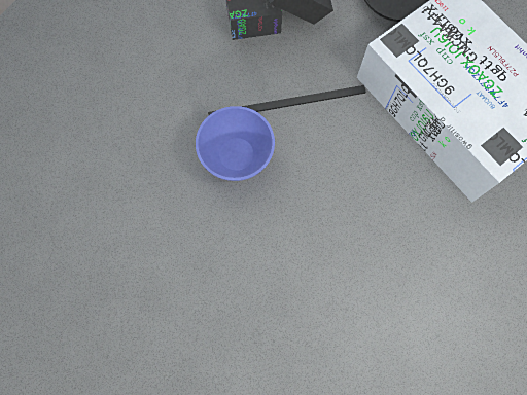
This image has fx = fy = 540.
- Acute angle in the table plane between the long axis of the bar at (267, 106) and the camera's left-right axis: 11°
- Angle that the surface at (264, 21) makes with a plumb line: 2°
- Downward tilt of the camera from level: 74°
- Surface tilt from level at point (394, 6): 0°
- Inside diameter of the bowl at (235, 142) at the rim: 4 inches
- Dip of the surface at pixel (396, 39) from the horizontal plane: 0°
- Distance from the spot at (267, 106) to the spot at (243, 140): 2 inches
